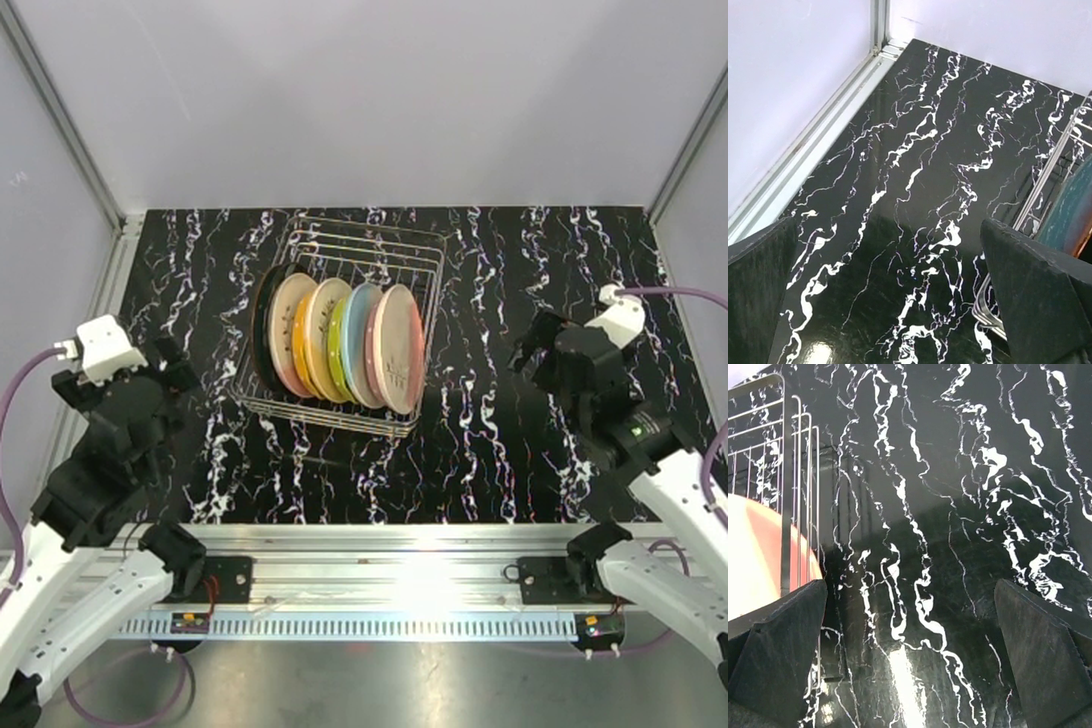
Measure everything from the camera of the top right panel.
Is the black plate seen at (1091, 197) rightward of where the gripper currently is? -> Yes
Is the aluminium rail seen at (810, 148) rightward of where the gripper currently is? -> No
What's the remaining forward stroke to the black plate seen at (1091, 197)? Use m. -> 0.077 meters
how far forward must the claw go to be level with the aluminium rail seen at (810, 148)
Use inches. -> 12.2 inches
